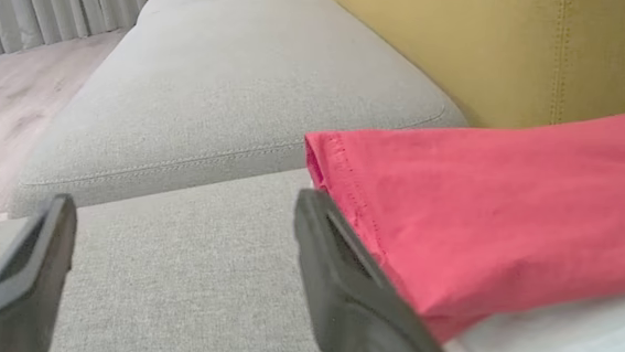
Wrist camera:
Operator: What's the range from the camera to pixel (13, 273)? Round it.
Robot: Pixel (13, 273) sits about 3 inches away.
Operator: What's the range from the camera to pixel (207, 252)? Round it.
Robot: Pixel (207, 252) sits about 13 inches away.
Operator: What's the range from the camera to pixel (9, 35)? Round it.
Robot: Pixel (9, 35) sits about 131 inches away.
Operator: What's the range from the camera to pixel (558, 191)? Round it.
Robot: Pixel (558, 191) sits about 11 inches away.
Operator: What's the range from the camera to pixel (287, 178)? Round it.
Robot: Pixel (287, 178) sits about 18 inches away.
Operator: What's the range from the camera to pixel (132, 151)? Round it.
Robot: Pixel (132, 151) sits about 24 inches away.
